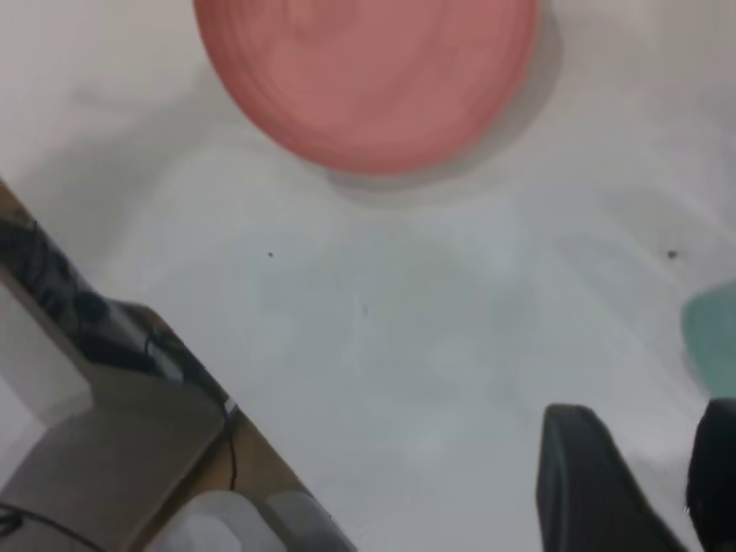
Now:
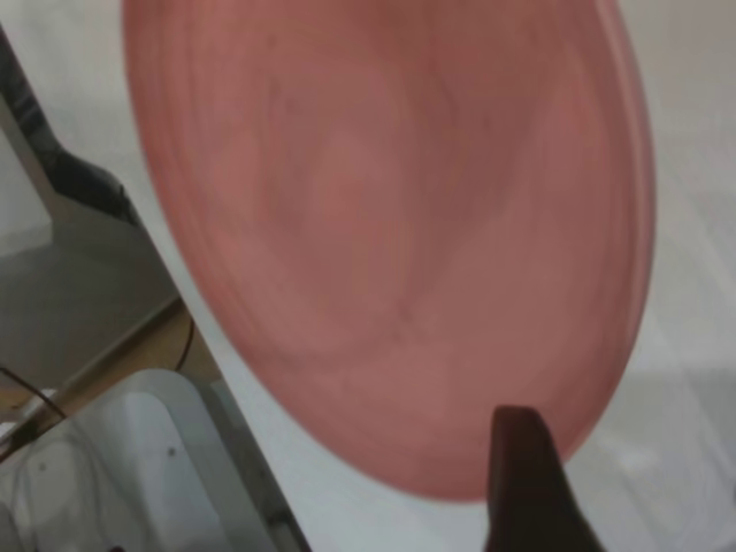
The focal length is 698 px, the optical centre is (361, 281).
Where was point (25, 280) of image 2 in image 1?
[75, 447]
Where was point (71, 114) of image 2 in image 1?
[103, 265]
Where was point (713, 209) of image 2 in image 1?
[622, 202]
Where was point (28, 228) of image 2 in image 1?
[70, 397]
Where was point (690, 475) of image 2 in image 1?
[666, 413]
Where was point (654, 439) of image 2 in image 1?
[629, 392]
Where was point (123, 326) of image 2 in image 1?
[171, 476]
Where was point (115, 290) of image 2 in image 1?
[157, 441]
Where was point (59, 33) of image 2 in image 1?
[81, 206]
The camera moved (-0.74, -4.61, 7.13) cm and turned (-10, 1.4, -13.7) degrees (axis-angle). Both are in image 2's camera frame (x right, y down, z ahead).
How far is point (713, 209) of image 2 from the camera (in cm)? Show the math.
Match in image 1: (622, 202)
Lens distortion: small
Without the rotation = (622, 202) rotated by (10, -1.4, 13.7) degrees = (636, 142)
Disparity in x = 636 − 713 = -77 px
Pixels from centre = 636 − 361 = 275 px
Depth = (focal length × move right − pixels from centre × move ahead) / disparity = (698 × (-0.74) − 275 × 7.13) / (-77) = (-516.52 − 1960.75) / (-77) = -2477.27 / (-77) = 32.2 cm
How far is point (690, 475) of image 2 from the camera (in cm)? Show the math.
Match in image 1: (666, 413)
Lens distortion: small
Without the rotation = (666, 413) rotated by (10, -1.4, 13.7) degrees = (614, 354)
Disparity in y = 354 − 475 = -121 px
Pixels from centre = 354 − 281 = 73 px
Depth = (focal length × move down − pixels from centre × move ahead) / disparity = (698 × (-4.61) − 73 × 7.13) / (-121) = (-3217.78 − 520.49) / (-121) = -3738.27 / (-121) = 30.9 cm
